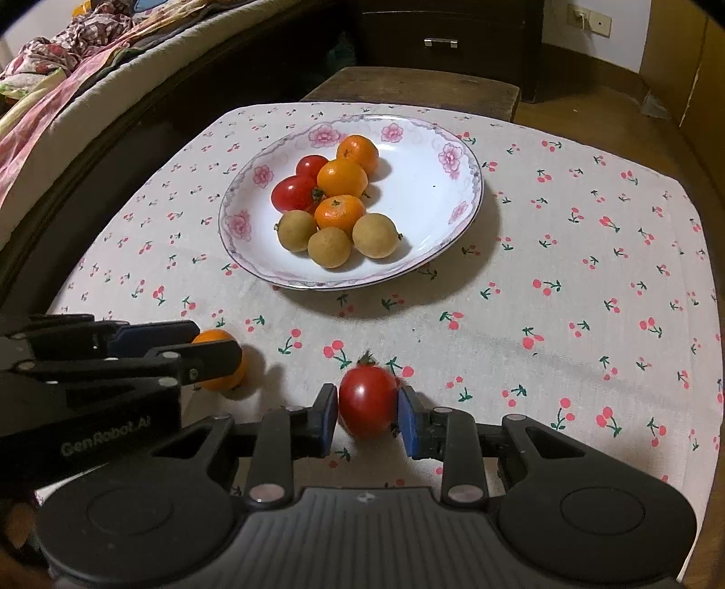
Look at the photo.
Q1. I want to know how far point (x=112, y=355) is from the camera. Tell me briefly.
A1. Close to 13.7 centimetres.

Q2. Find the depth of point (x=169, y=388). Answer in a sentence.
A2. I'd say 9.7 centimetres.

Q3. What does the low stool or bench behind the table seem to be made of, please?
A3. Its top seems to be made of wood.

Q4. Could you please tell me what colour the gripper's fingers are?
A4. The gripper's fingers are black.

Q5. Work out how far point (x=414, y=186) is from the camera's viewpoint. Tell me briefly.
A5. About 24.3 centimetres.

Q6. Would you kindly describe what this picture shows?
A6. A black gripper is positioned around a small red tomato on a cherry-patterned tablecloth, with a floral-rimmed dish of red, orange and olive-brown round produce behind it and another gripper holding an orange item at the left.

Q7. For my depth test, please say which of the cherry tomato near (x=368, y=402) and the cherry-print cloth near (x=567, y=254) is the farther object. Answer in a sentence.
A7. It would be the cherry-print cloth.

